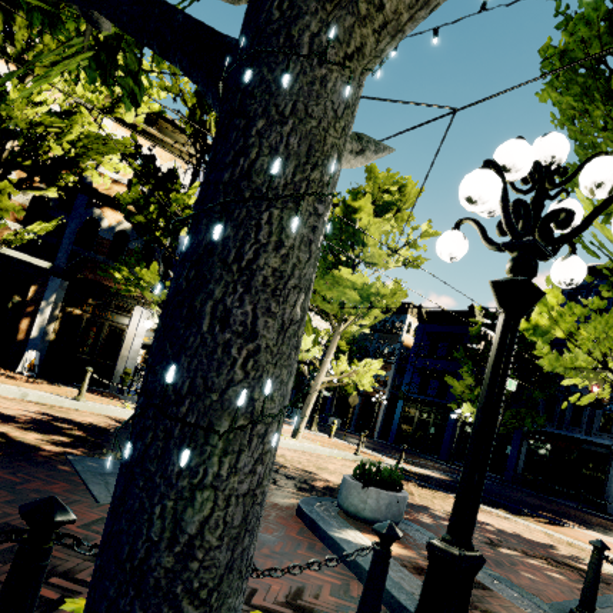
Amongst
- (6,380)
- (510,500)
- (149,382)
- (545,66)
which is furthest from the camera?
(510,500)

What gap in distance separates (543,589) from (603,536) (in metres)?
10.0

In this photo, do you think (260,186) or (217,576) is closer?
(217,576)

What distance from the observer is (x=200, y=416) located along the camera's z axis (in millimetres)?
831

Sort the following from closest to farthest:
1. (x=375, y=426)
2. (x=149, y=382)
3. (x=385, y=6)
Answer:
(x=149, y=382) → (x=385, y=6) → (x=375, y=426)

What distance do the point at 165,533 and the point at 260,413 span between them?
0.90ft

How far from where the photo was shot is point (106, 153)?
39.7 feet

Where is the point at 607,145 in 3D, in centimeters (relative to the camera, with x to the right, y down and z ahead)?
(347, -182, 541)

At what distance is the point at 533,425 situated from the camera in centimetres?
2741

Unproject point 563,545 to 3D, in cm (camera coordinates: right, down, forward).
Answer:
(589, 547, 971)

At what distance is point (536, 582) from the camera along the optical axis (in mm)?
6030

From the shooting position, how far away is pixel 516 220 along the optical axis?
9.97ft

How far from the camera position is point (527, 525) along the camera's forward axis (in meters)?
11.3

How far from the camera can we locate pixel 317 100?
3.26 feet

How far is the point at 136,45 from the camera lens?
2501 mm

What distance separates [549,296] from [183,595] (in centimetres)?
618

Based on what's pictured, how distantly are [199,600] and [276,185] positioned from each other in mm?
799

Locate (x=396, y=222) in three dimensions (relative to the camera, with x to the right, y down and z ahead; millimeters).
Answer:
(3296, -2972, 17068)

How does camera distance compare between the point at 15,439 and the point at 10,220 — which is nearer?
the point at 15,439

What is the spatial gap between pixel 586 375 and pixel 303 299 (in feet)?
18.8

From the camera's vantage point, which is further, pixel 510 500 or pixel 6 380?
pixel 510 500

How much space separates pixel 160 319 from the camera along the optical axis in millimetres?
927

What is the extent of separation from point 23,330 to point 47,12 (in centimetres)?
1414
